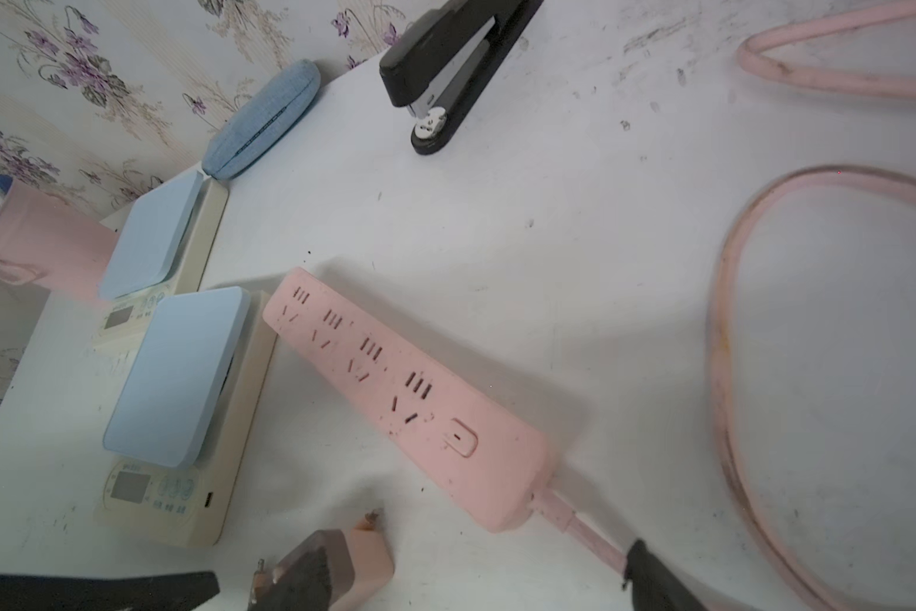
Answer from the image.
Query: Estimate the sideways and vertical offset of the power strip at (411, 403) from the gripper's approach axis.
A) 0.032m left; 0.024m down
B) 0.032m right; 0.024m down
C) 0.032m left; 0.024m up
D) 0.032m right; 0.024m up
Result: A
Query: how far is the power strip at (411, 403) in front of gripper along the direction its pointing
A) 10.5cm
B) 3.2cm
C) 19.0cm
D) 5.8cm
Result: A
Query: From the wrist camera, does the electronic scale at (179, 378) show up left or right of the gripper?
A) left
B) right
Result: A
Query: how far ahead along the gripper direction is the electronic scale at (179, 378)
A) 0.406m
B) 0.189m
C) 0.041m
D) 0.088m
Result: B
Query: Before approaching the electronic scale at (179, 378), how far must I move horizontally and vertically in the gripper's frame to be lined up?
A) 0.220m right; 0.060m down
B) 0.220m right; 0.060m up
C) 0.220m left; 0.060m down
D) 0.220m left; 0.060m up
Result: C
